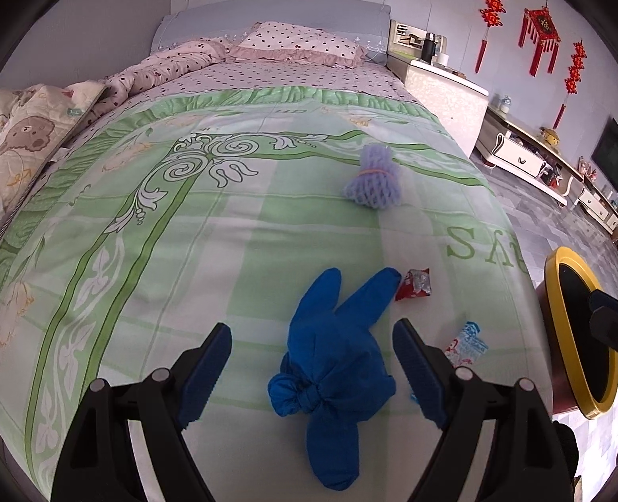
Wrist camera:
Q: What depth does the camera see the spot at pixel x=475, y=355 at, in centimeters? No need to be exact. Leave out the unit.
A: 15
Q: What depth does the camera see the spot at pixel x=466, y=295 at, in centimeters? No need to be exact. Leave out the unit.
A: 19
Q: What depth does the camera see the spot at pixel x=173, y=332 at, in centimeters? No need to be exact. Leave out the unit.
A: 16
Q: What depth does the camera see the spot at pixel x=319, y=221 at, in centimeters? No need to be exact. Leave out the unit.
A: 25
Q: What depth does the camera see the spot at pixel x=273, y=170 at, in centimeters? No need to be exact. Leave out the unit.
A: 30
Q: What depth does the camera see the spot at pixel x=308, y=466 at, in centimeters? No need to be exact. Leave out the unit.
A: 11
